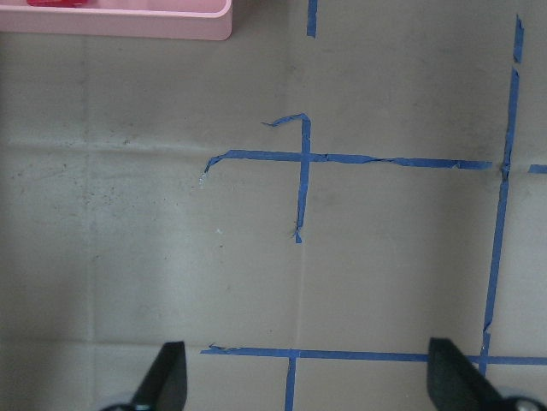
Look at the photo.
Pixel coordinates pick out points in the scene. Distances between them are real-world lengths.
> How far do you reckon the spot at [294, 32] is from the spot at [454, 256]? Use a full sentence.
The direct distance between the spot at [294, 32] and the spot at [454, 256] works out to 325 millimeters.
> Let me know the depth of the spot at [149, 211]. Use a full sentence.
The spot at [149, 211] is at a depth of 469 millimeters.
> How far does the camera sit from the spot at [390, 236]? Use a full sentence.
The spot at [390, 236] appears at a camera distance of 478 millimeters.
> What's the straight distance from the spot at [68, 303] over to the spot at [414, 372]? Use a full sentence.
The segment joining the spot at [68, 303] and the spot at [414, 372] has a length of 435 millimeters.
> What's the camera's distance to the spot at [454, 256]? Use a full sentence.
From where the picture was taken, the spot at [454, 256] is about 482 millimeters away.
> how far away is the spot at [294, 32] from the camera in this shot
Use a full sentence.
Along the camera's viewing axis, the spot at [294, 32] is 448 millimeters out.
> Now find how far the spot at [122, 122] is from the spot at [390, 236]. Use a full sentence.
The 3D distance between the spot at [390, 236] and the spot at [122, 122] comes to 341 millimeters.
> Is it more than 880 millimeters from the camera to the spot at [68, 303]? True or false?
false
